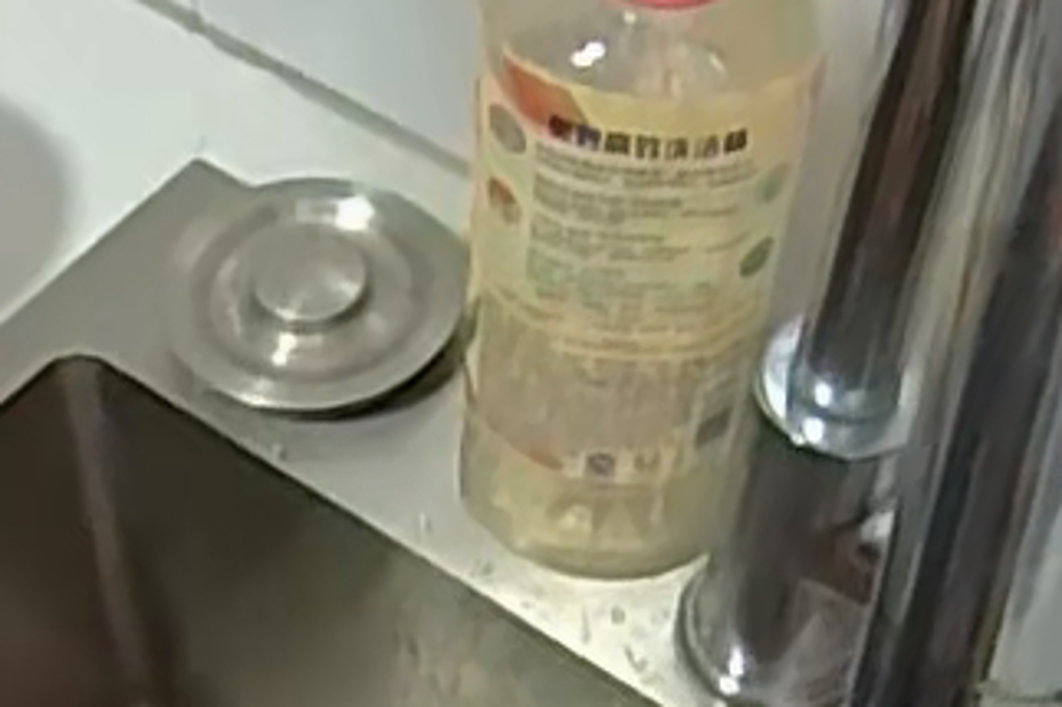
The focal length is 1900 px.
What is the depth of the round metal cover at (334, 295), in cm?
54.0
